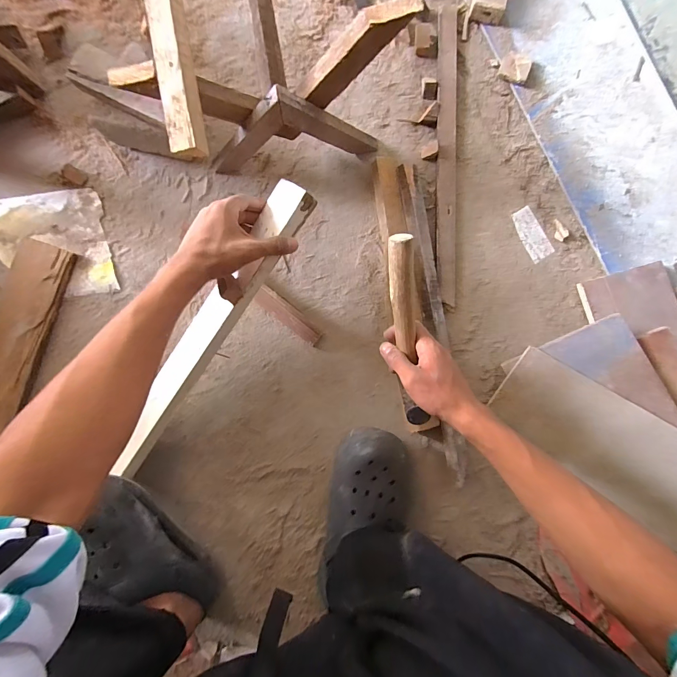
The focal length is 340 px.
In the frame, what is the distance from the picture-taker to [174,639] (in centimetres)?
41.4

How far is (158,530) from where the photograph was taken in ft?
1.538

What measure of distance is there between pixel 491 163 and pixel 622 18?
318 mm

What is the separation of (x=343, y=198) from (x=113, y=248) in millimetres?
381

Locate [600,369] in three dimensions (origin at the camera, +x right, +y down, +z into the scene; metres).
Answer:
(0.381, 0.045, 0.484)

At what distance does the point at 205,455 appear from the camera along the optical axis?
1.778 ft

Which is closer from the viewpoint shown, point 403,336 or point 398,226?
point 403,336

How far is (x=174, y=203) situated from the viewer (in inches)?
21.83

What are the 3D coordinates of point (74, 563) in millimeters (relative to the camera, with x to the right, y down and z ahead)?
(-163, 139, 215)

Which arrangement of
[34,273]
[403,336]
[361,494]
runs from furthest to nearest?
[34,273] → [361,494] → [403,336]

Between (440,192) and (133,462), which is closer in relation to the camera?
(133,462)

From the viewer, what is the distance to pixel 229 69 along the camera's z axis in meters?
0.556

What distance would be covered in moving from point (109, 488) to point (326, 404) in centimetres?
30.8

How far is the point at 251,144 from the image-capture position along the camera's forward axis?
481mm

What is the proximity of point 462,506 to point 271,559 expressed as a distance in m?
0.313

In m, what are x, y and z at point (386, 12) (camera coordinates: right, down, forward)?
(0.051, -0.343, 0.349)

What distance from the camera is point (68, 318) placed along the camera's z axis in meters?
0.546

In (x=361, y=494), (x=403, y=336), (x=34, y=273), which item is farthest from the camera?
(x=34, y=273)

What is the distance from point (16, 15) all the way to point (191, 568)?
3.018 ft

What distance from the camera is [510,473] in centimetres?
34.5

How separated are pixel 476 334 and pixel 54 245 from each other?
688 millimetres

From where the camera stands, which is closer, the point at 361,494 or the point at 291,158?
the point at 361,494

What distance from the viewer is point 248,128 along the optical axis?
1.497ft
